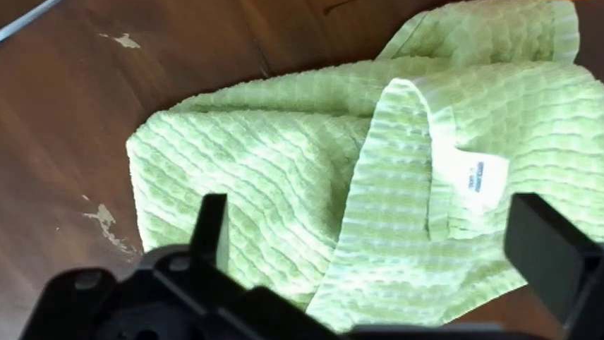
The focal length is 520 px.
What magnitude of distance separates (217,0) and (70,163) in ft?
0.467

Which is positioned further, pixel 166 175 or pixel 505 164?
pixel 166 175

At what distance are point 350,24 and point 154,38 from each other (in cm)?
11.3

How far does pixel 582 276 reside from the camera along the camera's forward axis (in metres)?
0.128

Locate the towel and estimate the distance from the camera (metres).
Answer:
[269,178], 0.292 metres

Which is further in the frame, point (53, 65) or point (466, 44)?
point (53, 65)

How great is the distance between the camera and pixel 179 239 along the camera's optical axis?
0.327 m

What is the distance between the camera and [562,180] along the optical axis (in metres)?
0.261

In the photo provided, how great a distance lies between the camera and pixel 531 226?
0.150 metres

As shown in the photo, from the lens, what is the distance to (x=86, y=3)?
28.3 centimetres

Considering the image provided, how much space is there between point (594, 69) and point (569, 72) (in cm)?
7.9

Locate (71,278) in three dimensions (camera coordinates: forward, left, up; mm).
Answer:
(105, 48, -22)

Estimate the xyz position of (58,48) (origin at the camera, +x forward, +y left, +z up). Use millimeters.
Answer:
(294, 143, 71)

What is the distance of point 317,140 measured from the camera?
27.6cm

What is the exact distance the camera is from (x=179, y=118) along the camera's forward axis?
0.289 m

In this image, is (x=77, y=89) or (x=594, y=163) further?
(x=77, y=89)

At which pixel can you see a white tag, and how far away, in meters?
(483, 178), 0.248 meters

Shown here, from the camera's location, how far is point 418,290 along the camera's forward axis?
292 millimetres

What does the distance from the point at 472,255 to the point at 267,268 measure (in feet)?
0.378
